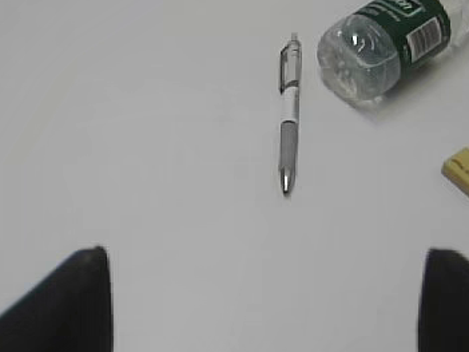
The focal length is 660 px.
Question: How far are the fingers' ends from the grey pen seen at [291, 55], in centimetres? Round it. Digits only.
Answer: 38

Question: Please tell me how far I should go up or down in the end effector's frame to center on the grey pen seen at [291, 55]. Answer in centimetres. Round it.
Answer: 6 down

